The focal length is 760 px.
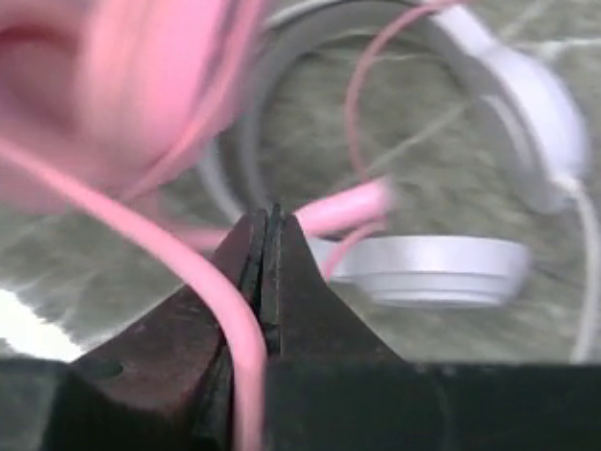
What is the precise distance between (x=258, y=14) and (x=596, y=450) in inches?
9.32

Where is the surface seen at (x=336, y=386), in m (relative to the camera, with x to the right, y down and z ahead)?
(0.002, 0.007, 0.034)

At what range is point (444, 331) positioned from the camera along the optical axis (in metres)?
0.47

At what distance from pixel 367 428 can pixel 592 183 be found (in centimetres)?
48.5

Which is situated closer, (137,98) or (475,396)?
(475,396)

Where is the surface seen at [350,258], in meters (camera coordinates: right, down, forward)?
(0.026, 0.016, 0.410)

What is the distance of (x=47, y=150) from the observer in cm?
29.0

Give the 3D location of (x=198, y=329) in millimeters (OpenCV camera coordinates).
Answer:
(-12, 12, 89)

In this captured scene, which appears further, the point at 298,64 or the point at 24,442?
the point at 298,64

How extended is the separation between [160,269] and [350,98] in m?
0.16

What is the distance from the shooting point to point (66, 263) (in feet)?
1.55

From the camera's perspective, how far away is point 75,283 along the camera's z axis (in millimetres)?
473

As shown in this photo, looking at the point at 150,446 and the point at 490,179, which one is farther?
the point at 490,179

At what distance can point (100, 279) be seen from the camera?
473 millimetres

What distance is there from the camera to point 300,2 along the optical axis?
0.49 metres

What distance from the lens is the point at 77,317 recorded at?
1.545 feet

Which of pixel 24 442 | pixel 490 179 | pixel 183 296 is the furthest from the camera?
pixel 490 179

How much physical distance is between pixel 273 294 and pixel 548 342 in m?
0.41

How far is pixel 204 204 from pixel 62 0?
0.607ft

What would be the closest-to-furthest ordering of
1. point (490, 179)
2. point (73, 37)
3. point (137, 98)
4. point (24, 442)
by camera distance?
point (24, 442) < point (137, 98) < point (73, 37) < point (490, 179)

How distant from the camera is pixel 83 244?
1.556ft

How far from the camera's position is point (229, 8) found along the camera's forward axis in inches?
9.34

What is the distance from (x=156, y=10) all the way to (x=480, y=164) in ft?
0.98
